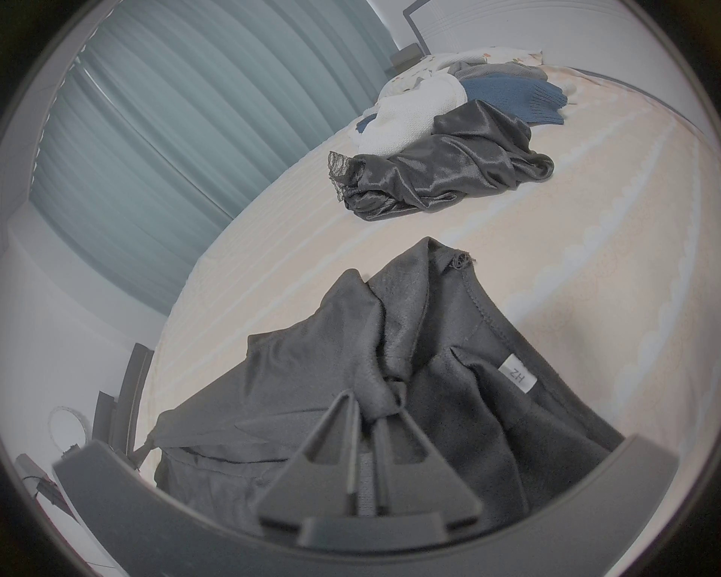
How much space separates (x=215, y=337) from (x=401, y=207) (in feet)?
1.195

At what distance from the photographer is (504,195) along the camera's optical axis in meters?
0.141

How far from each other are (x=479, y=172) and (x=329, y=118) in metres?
1.427

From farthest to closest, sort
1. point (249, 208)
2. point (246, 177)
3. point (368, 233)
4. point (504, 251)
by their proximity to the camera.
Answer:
point (246, 177), point (249, 208), point (368, 233), point (504, 251)

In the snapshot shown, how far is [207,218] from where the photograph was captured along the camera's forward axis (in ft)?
4.017

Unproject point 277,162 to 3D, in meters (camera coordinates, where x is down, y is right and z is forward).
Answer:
(-0.882, -0.578, 1.151)

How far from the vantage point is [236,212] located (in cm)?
128.6

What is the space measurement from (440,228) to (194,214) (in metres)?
1.749

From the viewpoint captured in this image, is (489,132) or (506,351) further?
(489,132)

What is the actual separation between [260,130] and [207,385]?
145.2cm

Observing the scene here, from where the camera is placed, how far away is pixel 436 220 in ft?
0.552

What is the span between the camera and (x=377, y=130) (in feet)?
0.672

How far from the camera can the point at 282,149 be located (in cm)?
110.5

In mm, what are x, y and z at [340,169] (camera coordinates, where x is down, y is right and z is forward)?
(-143, -24, 213)

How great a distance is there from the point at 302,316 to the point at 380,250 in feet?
0.337

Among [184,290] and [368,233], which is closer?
[368,233]

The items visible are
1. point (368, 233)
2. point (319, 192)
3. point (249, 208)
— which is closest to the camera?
point (368, 233)

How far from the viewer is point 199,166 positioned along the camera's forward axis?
37.73 inches

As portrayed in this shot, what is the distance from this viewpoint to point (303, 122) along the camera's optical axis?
1019 millimetres

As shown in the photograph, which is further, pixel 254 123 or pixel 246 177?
pixel 246 177

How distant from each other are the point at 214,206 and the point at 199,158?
0.375 metres

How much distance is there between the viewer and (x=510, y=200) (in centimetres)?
13.5

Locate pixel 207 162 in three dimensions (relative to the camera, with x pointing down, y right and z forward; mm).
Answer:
(-862, -1042, 964)
